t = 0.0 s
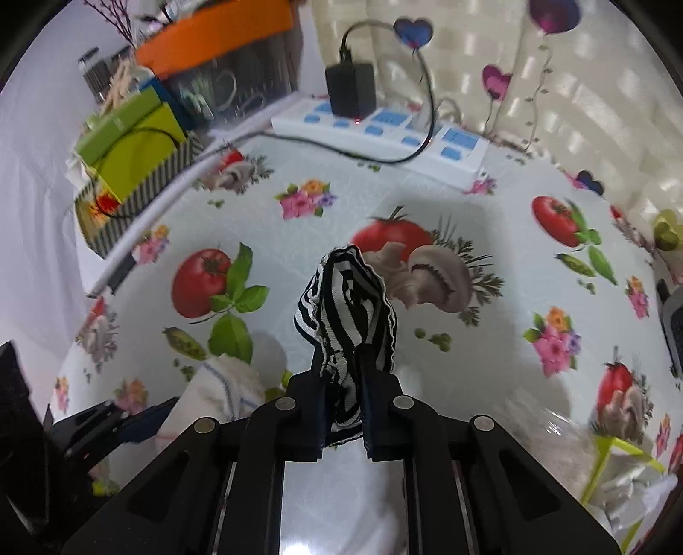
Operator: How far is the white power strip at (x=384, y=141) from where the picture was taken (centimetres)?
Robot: 22.9 cm
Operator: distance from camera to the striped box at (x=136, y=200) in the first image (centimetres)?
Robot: 26.7 cm
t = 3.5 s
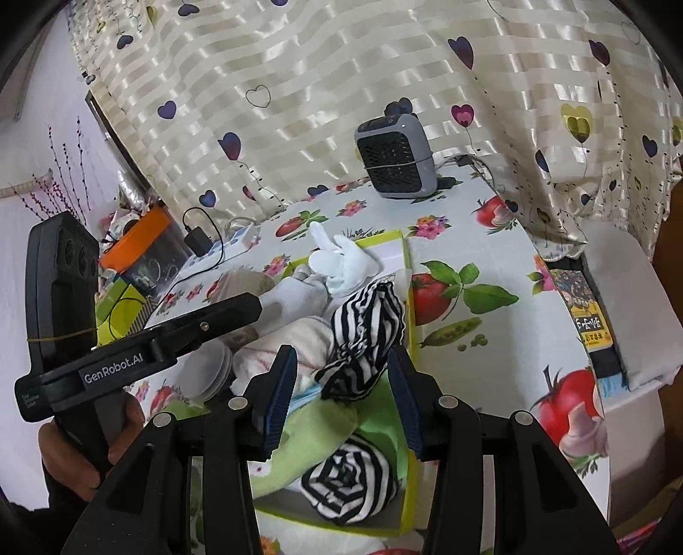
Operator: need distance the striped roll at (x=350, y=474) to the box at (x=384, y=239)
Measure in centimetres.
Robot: 23.9 cm
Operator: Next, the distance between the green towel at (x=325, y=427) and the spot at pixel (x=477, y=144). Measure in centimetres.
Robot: 54.7 cm
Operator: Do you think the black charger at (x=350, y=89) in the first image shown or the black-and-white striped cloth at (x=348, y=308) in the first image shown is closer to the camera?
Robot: the black-and-white striped cloth
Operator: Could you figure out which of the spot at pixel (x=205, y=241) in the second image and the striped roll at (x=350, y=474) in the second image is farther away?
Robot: the spot at pixel (x=205, y=241) in the second image
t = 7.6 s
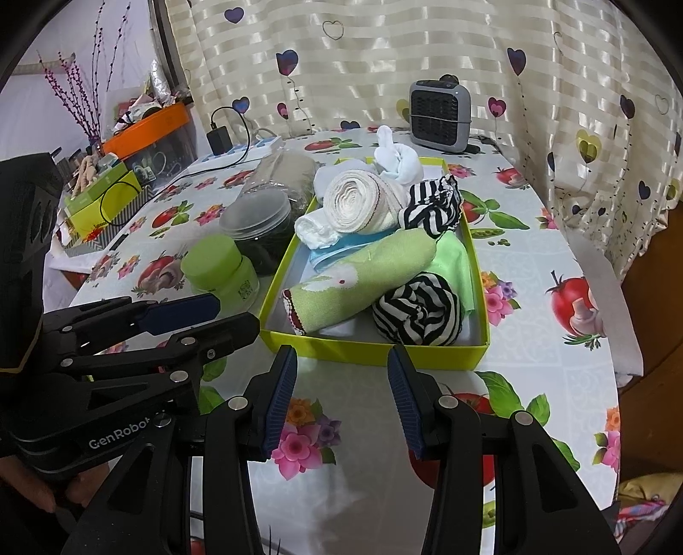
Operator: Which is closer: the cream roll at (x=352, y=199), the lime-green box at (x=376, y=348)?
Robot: the lime-green box
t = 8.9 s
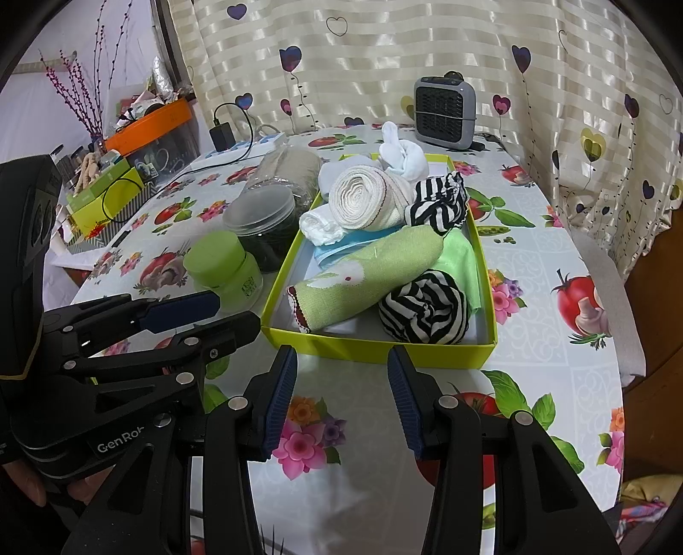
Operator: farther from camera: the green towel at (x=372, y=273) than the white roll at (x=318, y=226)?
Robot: nope
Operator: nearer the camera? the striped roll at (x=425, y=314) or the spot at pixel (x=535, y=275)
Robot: the striped roll at (x=425, y=314)
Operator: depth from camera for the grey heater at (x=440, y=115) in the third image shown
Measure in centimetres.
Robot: 36.0 cm
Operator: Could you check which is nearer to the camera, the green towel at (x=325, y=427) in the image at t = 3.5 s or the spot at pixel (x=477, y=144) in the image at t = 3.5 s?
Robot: the green towel at (x=325, y=427) in the image at t = 3.5 s
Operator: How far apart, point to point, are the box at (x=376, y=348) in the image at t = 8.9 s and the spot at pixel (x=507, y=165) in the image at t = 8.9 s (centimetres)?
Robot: 40.0 cm
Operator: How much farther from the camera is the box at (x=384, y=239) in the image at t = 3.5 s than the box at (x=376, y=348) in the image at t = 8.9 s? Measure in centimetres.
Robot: 14.3 cm
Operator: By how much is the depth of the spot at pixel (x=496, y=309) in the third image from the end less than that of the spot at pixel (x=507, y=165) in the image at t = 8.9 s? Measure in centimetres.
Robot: 14.2 cm
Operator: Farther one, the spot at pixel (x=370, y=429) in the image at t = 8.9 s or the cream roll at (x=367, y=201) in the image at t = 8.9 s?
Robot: the cream roll at (x=367, y=201) in the image at t = 8.9 s
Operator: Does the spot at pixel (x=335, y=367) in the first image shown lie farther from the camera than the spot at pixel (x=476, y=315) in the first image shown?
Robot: nope
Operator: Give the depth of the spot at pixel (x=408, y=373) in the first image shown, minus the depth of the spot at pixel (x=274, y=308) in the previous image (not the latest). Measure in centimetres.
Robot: -3.9 cm
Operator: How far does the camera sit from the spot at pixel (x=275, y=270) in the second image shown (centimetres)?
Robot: 41.2 cm
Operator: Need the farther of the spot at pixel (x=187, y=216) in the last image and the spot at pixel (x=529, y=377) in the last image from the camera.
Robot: the spot at pixel (x=187, y=216) in the last image
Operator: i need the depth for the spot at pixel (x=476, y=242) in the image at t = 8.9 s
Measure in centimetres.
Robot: 18.9 cm
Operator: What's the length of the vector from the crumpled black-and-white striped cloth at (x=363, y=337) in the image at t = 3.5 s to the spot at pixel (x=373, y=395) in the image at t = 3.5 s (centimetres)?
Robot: 4.2 cm
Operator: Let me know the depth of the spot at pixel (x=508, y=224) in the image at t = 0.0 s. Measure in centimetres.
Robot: 19.7 cm
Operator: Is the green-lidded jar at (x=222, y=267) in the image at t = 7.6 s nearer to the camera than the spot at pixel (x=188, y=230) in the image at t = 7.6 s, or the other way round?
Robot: the green-lidded jar at (x=222, y=267) in the image at t = 7.6 s
